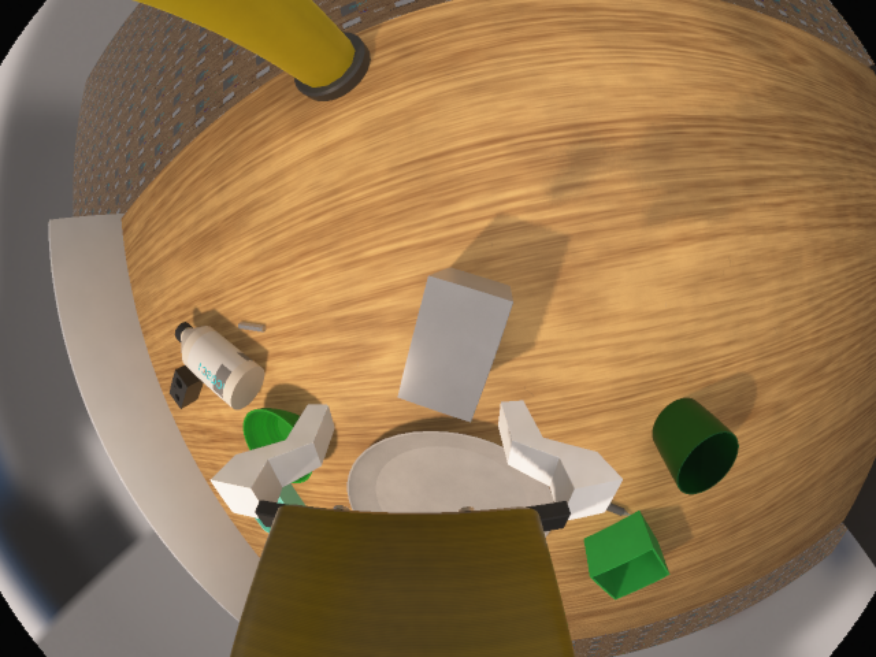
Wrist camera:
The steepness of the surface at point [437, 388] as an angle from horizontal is 0°.
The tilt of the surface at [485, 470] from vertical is 90°.
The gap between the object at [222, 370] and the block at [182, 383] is 5 centimeters.
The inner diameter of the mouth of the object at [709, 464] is 8 centimeters.
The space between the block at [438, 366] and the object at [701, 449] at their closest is 21 centimeters.
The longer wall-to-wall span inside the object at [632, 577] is 10 centimeters.
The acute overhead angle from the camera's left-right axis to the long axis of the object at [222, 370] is 27°.
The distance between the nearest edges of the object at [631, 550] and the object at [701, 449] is 10 centimeters.
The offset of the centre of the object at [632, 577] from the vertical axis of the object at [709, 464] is 21 centimeters.
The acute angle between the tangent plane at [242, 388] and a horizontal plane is 89°.
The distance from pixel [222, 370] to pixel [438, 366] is 28 centimeters.
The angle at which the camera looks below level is 71°.
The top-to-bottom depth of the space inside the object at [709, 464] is 8 centimeters.
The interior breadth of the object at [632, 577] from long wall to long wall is 8 centimeters.
